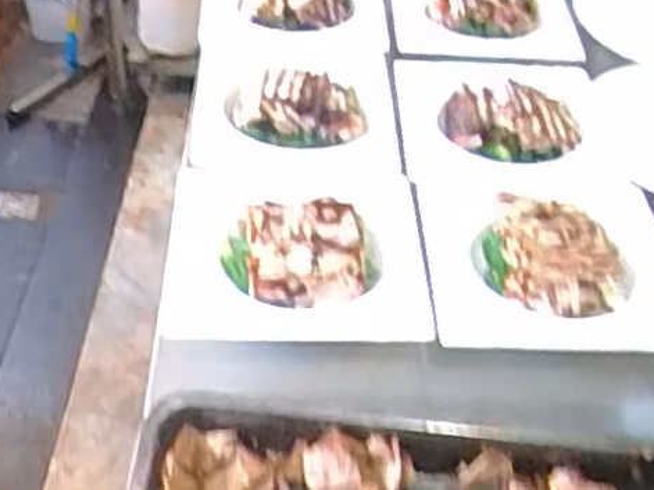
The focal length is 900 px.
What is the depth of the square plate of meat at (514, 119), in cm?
103.5
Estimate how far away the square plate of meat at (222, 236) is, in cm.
83.6
